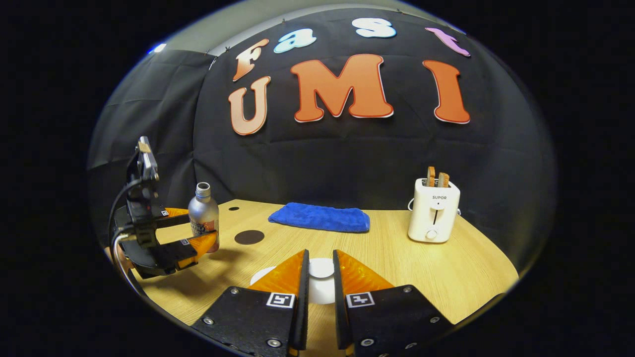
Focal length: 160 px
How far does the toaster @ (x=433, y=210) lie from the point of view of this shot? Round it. 28 cm
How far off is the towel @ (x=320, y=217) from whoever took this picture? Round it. 52 cm
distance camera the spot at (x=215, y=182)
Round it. 83 cm
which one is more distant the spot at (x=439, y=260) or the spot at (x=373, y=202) the spot at (x=373, y=202)
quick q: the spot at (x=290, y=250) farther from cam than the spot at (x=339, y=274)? yes
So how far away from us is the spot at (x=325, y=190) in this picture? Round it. 61 cm
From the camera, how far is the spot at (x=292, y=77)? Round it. 52 cm
